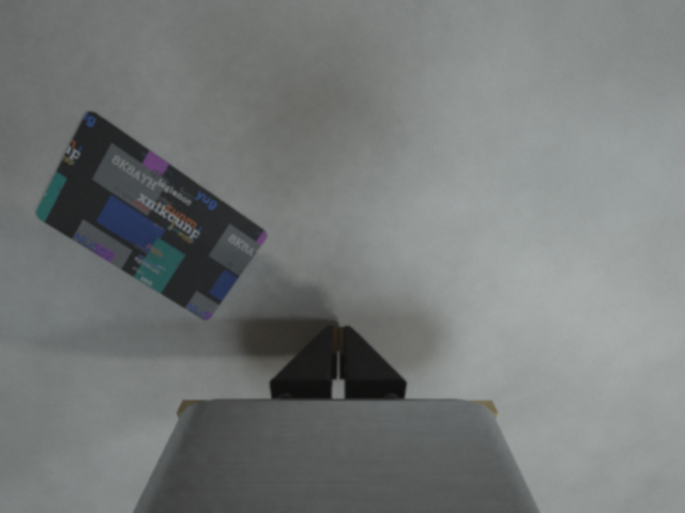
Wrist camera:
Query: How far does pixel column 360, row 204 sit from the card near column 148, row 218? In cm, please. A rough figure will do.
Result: I get 9 centimetres.
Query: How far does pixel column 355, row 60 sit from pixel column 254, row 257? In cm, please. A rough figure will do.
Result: I get 9 centimetres.
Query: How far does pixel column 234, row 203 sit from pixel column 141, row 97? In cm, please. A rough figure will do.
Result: I get 5 centimetres.
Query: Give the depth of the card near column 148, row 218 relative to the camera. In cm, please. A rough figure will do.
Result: Maybe 14 centimetres.
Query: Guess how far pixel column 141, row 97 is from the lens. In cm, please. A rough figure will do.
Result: 13 centimetres.
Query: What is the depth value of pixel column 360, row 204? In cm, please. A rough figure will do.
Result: I'd estimate 14 centimetres.
